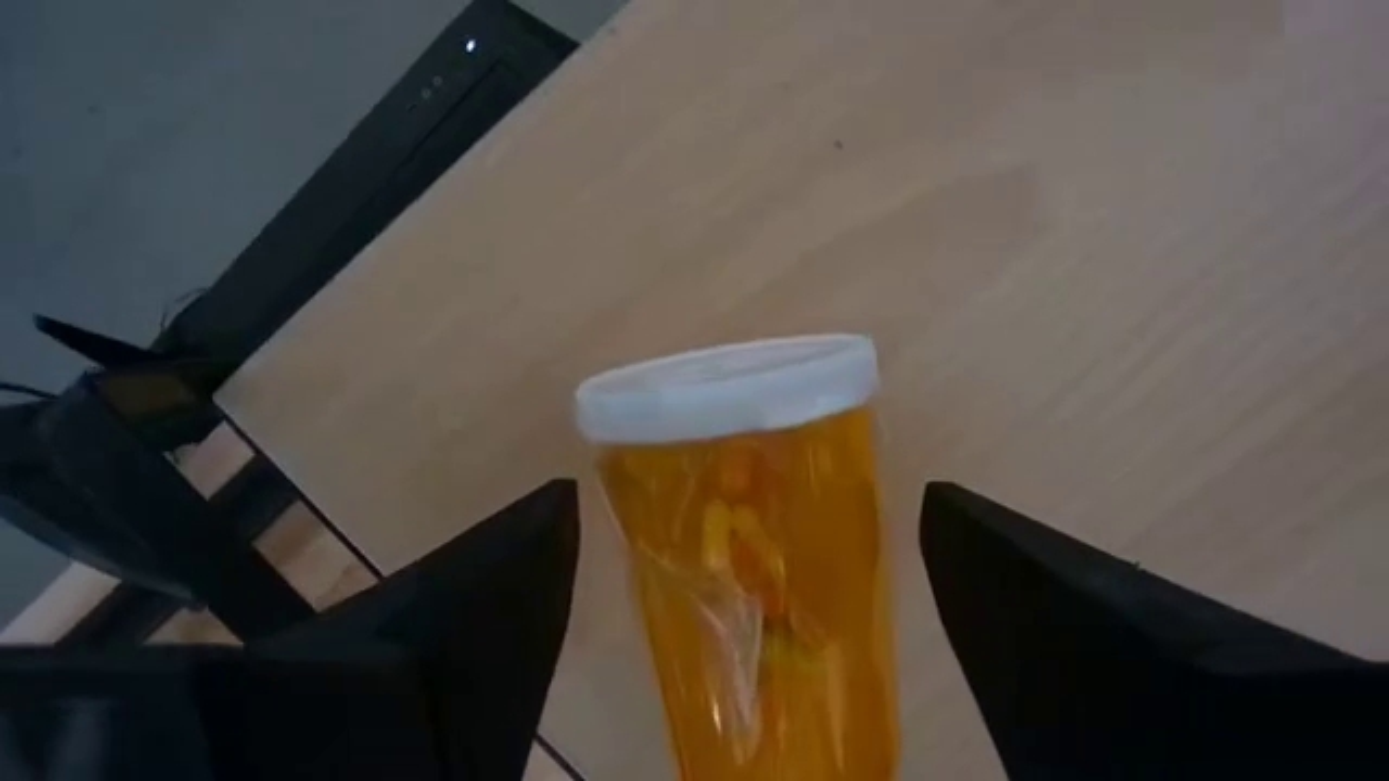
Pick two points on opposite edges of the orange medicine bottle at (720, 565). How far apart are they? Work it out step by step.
Physical span ≈ 4.5 cm
Endpoints: (629, 572), (882, 555)
Span in the image = sqrt((882 - 629)^2 + (572 - 555)^2) = 254 px
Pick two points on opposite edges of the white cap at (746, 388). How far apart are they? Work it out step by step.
Physical span ≈ 5.3 cm
Endpoints: (577, 413), (877, 369)
Span in the image = sqrt((877 - 577)^2 + (413 - 369)^2) = 303 px
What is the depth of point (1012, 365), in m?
0.129
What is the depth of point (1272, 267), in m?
0.128
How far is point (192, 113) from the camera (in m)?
0.819
